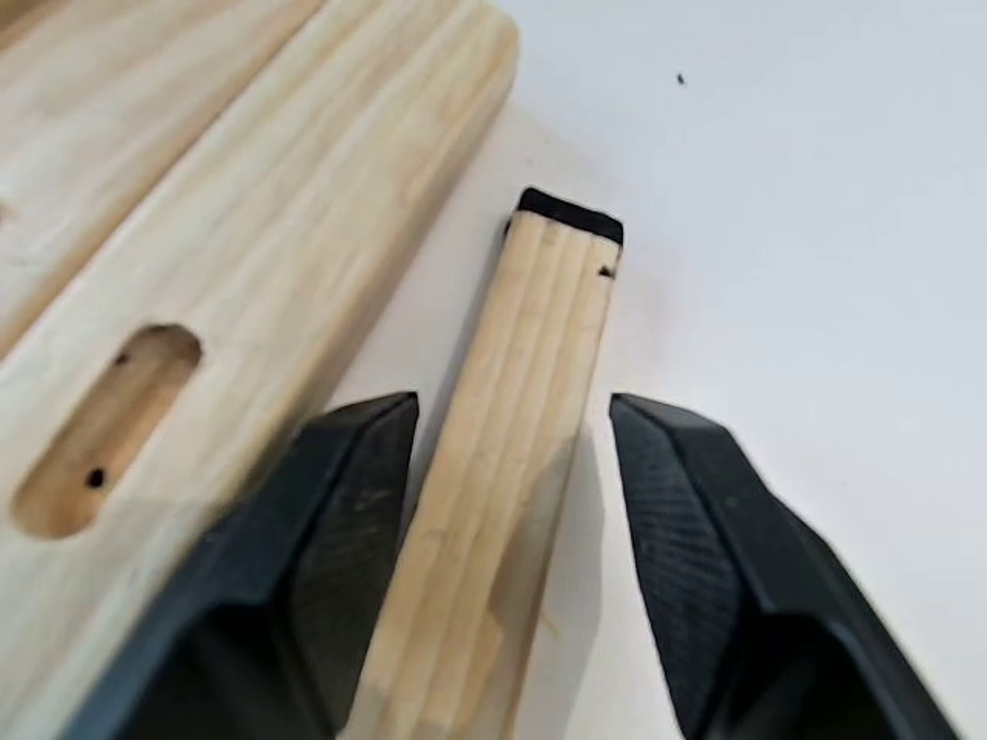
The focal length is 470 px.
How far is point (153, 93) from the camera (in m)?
0.08
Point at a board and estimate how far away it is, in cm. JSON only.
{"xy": [448, 659], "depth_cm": 8.1}
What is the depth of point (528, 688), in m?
0.09
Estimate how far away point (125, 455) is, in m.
0.07
